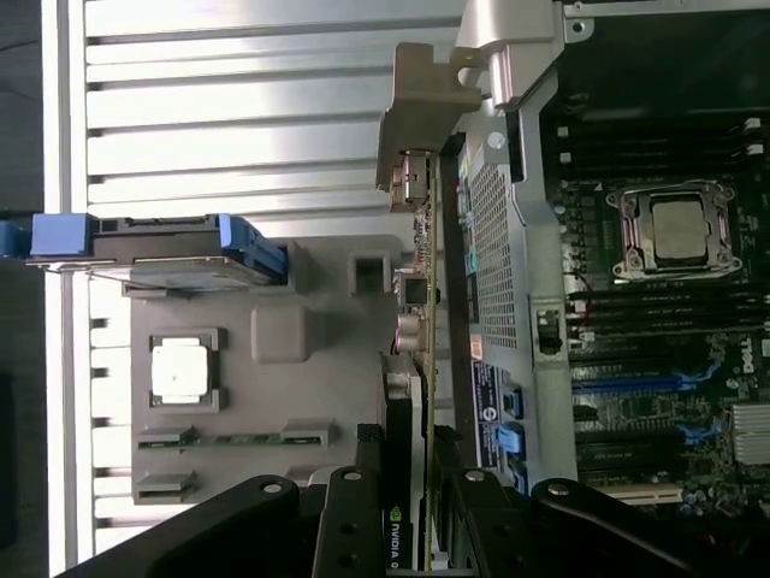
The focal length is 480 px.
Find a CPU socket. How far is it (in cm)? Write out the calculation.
Pixel: (675, 229)
Edges: (623, 236), (728, 227)
Apparent span = sqrt((728 - 623)**2 + (236 - 227)**2) = 105 px
Real span ~ 8.3 cm
Distance from the camera = focal length * real span / apparent span = 480 * 8.3 / 105 = 37.9 cm
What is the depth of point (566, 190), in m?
0.37
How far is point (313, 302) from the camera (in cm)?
38.4
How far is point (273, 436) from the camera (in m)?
0.36
